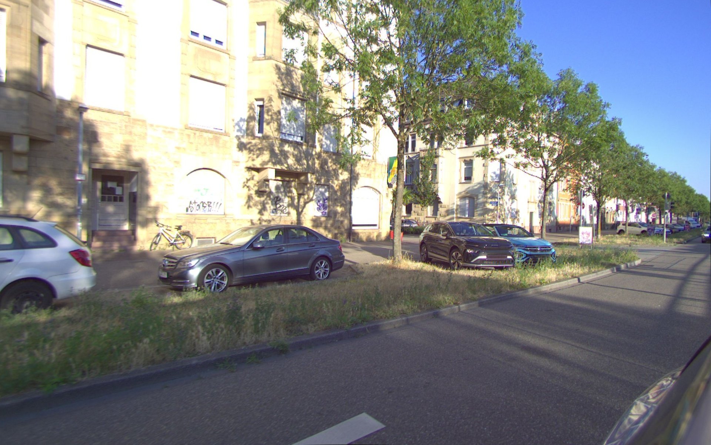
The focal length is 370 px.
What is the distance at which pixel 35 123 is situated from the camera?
444 inches

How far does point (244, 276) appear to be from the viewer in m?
7.91

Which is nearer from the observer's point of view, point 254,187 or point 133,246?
point 133,246

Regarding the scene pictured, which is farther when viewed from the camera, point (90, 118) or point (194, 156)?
point (194, 156)

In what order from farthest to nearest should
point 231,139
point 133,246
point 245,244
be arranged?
1. point 231,139
2. point 133,246
3. point 245,244

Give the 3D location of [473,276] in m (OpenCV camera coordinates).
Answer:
(2.94, 1.33, 8.78)

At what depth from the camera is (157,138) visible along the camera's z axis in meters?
14.4

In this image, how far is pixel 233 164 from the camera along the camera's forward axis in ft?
54.5

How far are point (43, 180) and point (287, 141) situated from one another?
916 centimetres

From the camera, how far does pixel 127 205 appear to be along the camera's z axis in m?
15.0

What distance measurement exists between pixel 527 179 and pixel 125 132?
37.9 m

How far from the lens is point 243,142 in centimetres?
1692

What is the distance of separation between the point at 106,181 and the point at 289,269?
10.4m

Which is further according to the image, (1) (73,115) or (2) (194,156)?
(2) (194,156)

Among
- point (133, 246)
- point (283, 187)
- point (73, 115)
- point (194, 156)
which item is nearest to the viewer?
point (73, 115)

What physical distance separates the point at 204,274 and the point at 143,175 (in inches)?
351

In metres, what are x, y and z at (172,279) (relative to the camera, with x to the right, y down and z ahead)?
(-3.56, 1.17, 7.35)

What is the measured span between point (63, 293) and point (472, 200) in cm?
3654

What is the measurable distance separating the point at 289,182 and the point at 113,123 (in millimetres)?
7921

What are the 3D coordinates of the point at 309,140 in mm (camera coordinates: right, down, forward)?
(-2071, -3690, 18234)

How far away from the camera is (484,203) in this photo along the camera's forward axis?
1442 inches

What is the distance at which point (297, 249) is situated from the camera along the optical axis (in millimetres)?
8779

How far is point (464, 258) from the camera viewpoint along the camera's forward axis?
1137cm
